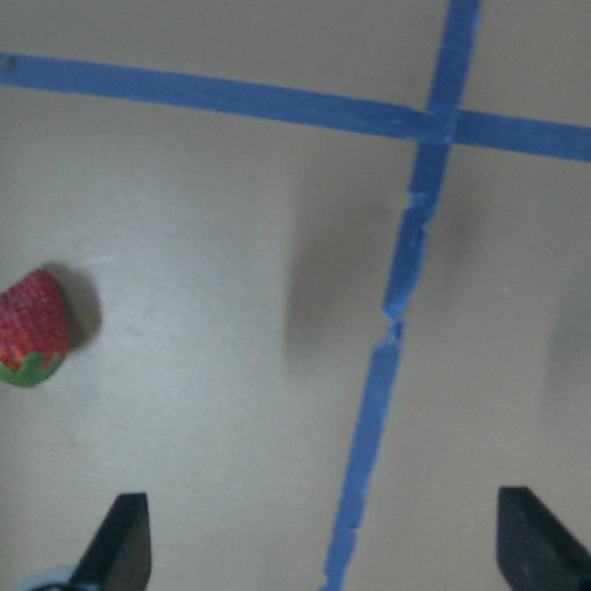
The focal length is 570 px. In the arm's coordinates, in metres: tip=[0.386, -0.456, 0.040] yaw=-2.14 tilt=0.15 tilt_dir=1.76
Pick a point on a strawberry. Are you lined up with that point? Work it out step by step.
Strawberry: pixel (19, 339)
Spot straight below the gripper: (325, 430)
Error right in the picture ≈ -0.096 m
Error up in the picture ≈ 0.041 m
Picture right, in the arm's axes = (cos(yaw), sin(yaw)) = (cos(-2.14), sin(-2.14)) = (-0.539, -0.842)
Picture up, in the arm's axes = (-sin(yaw), cos(yaw)) = (0.842, -0.539)
Move = error right × picture right + error up × picture up = -0.096 × (-0.539, -0.842) + 0.041 × (0.842, -0.539) = (0.086, 0.059) m
New position = tip + move = (0.386, -0.456) + (0.086, 0.059) = (0.472, -0.397) m
Distance to move = √(0.086² + 0.059²) = 0.104 m
Lined up (within 0.02 m)? 0.104 ≥ 0.02, so no
